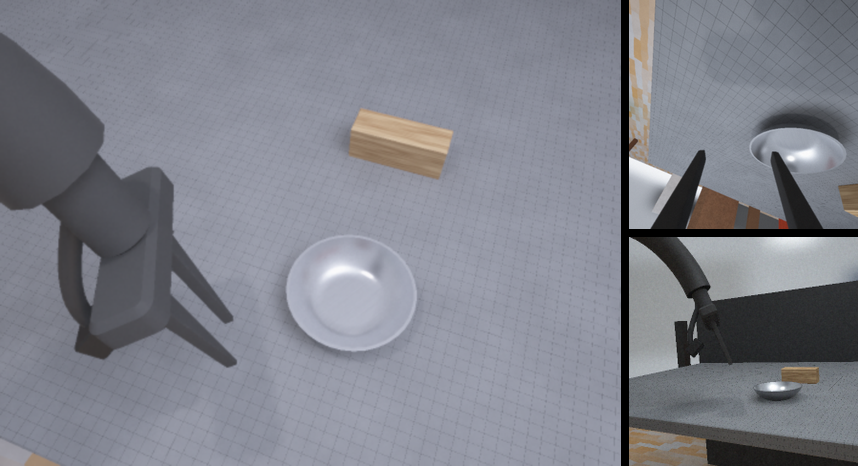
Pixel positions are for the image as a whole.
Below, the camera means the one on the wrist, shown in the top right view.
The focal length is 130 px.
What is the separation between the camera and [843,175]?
286 millimetres

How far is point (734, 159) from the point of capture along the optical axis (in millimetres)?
347

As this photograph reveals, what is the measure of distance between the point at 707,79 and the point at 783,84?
99mm

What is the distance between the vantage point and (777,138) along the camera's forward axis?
0.236 meters

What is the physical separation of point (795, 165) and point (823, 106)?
0.131 m

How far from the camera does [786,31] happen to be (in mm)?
123

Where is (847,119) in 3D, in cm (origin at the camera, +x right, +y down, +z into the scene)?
(13.4, 0.6, 18.2)

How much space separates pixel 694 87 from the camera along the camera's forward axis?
19.4cm

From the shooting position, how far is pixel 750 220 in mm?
2094

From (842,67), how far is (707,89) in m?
0.161

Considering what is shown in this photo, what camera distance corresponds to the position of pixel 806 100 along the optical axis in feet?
0.563

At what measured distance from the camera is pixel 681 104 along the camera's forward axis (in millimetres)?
227

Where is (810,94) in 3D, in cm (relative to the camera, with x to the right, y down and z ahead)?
(8.0, -2.4, 16.5)

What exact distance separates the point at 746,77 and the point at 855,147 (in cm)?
20.3

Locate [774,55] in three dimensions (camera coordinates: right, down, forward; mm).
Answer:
(31, -62, 140)

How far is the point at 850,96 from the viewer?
158mm

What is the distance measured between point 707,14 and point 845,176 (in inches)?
14.48
